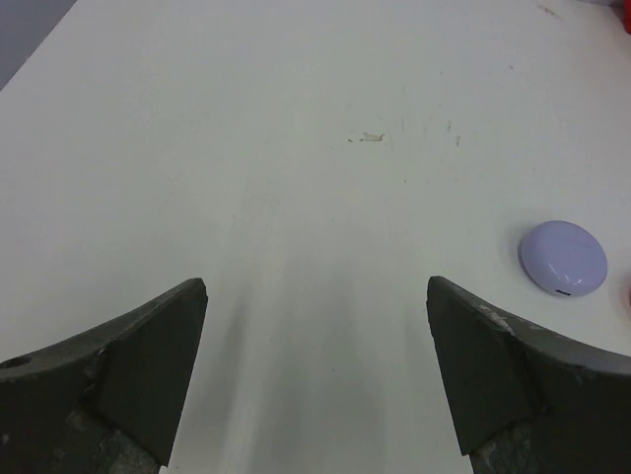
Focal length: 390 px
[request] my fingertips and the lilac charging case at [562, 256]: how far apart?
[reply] About 0.167 m.
